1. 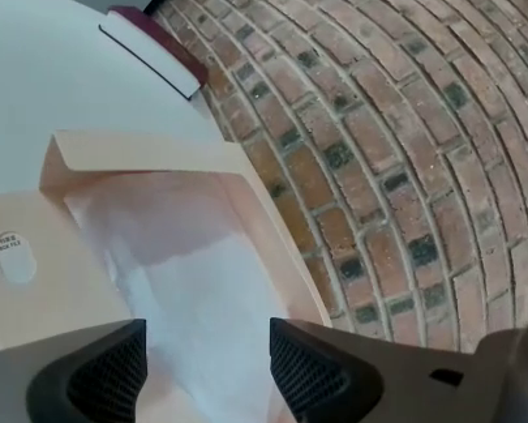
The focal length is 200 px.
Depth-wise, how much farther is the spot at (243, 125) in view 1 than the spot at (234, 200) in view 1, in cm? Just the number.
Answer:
16.4
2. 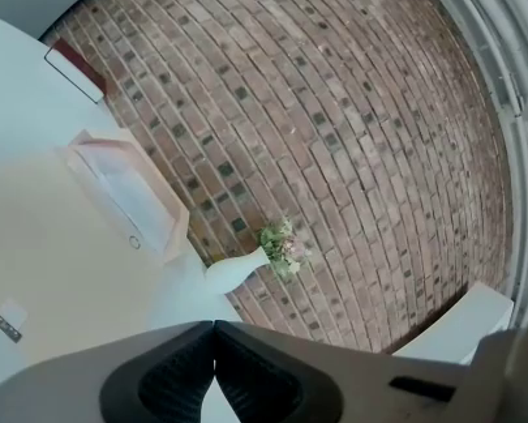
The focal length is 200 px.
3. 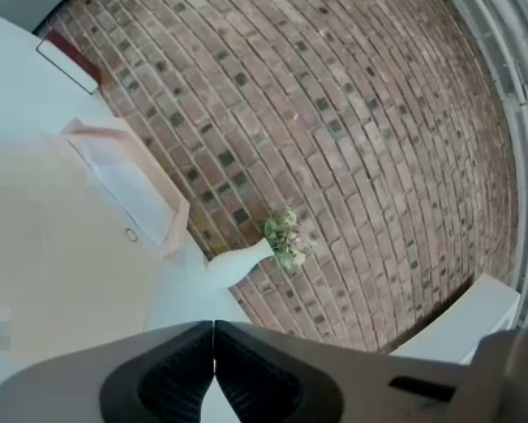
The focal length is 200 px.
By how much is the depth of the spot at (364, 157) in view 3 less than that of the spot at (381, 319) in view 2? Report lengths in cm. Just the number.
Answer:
18.5
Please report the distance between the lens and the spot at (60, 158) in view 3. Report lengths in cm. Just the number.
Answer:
23.6
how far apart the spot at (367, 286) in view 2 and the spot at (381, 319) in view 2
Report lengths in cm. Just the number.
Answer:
26.4
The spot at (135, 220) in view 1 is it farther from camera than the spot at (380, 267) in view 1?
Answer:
Nope.
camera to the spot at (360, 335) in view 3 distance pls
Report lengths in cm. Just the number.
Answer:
92.2
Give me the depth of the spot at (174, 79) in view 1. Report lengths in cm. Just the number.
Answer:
33.9
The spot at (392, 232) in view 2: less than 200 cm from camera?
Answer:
Yep.
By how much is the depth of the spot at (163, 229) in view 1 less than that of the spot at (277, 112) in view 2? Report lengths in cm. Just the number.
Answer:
52.9
